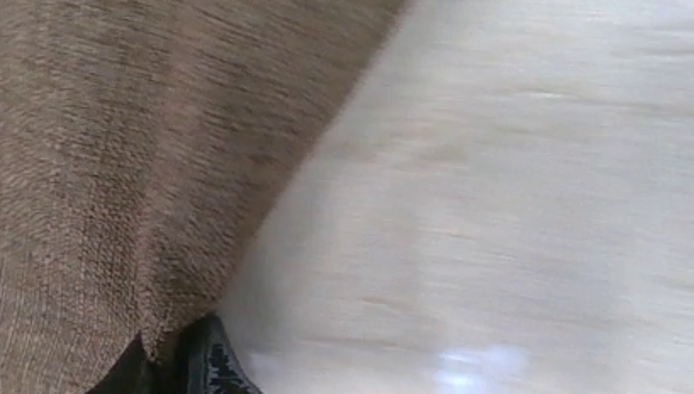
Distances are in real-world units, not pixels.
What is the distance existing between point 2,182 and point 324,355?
0.242 feet

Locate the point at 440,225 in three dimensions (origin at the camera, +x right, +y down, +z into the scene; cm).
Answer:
(1.6, 0.5, 13.9)

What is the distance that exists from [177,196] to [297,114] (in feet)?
0.090

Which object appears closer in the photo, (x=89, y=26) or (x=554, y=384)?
(x=89, y=26)

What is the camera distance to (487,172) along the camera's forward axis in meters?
0.135

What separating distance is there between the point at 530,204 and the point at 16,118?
96 mm

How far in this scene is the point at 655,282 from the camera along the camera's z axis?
0.143 meters

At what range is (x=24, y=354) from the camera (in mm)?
148

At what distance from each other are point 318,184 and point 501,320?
1.77 inches

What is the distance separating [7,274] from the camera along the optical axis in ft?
0.465

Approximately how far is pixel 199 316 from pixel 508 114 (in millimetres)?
69

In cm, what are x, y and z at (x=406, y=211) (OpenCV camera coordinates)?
(1.0, 0.3, 13.8)

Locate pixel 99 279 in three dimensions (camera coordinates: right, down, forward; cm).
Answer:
(-5.0, 1.7, 14.1)

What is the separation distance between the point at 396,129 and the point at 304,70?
0.019 metres

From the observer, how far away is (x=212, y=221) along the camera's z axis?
137 millimetres

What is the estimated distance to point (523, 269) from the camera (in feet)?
0.468

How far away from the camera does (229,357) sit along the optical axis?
0.120 m

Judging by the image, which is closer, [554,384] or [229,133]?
[229,133]

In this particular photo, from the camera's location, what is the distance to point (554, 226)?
139mm

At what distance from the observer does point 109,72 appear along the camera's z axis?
0.127m

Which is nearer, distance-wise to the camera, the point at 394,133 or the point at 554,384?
the point at 394,133
